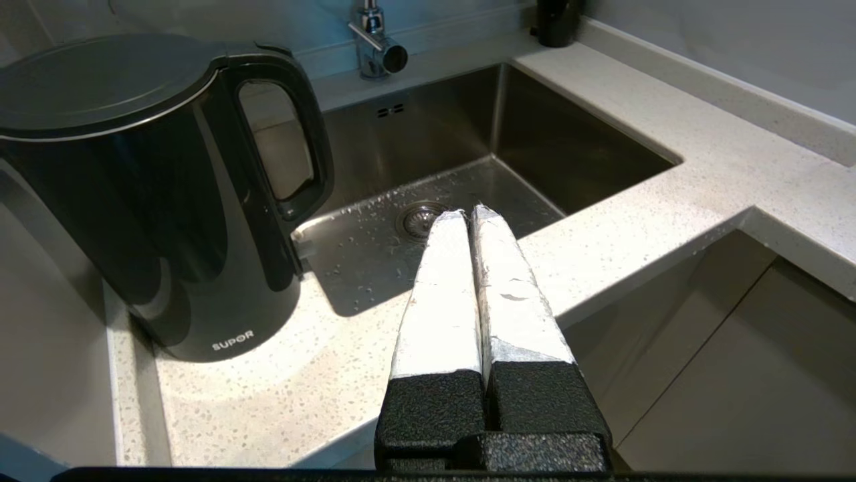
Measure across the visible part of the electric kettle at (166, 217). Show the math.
True span ≈ 25.0 cm
Edges: (166, 34), (166, 351)
Apparent span = 351 − 34 = 317 px
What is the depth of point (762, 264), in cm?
55.2
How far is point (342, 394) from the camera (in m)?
0.36
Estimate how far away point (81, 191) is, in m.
0.24
